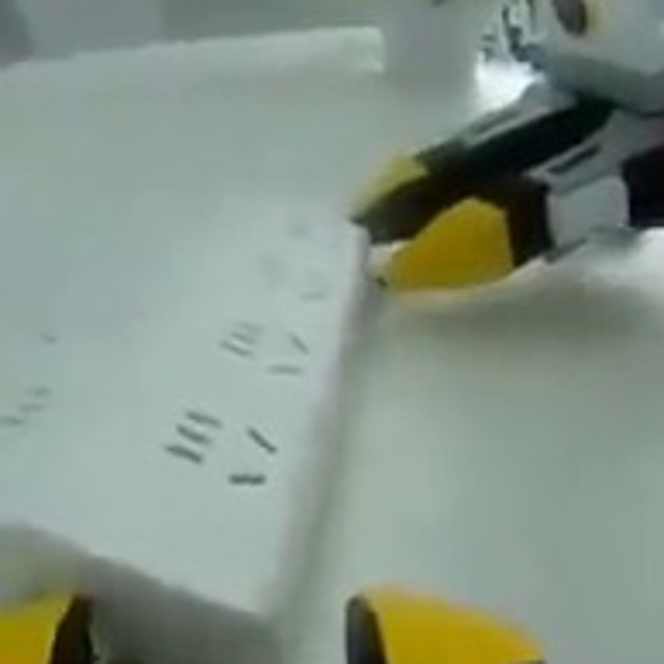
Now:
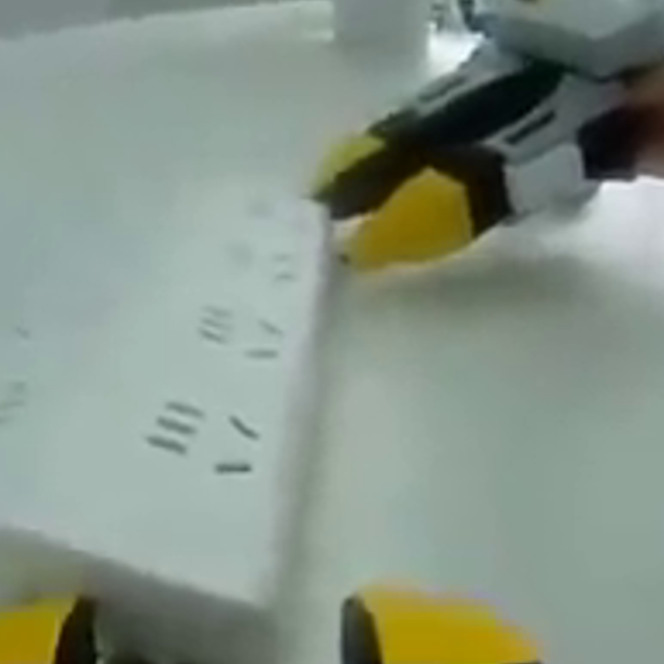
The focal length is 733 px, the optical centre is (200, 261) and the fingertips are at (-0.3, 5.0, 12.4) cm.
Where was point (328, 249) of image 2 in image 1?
[363, 272]
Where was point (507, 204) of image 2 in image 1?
[547, 234]
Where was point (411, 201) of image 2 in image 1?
[449, 227]
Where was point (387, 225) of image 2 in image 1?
[423, 250]
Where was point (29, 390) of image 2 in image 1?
[50, 394]
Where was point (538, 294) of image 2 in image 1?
[577, 325]
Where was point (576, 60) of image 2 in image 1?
[626, 96]
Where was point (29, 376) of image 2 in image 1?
[51, 381]
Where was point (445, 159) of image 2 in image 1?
[488, 189]
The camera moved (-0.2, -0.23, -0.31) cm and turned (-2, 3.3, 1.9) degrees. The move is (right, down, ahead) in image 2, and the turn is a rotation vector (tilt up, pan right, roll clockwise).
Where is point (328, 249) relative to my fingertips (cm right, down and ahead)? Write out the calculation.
Match in image 1: (363, 272)
Lens distortion: small
With the camera's turn undone = (363, 272) rotated by (2, -3.3, -1.9) degrees = (319, 242)
Parallax in x = 319 - 328 = -9 px, too small to triangulate
Depth ~ 26.4 cm
Right of the camera = (x - centre x) * depth / focal length = (328 - 200) * 26.4 / 733 = 4.6 cm
Down from the camera = (y - centre y) * depth / focal length = (249 - 261) * 26.4 / 733 = -0.4 cm
From the fingertips = (right, down, depth) - fingertips = (4.6, -0.4, 26.4) - (-0.3, 5.0, 12.4) = (4.9, -5.4, 14.0) cm
Between the fingers? no
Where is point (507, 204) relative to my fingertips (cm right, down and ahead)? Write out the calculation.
Match in image 1: (547, 234)
Lens distortion: too large to triangulate
Depth ~ 24.8 cm
Right of the camera ~ 11.1 cm
Down from the camera ~ -2.0 cm
From the fingertips = (right, down, depth) - fingertips = (11.1, -2.0, 24.8) - (-0.3, 5.0, 12.4) = (11.4, -7.0, 12.4) cm
Between the fingers? no
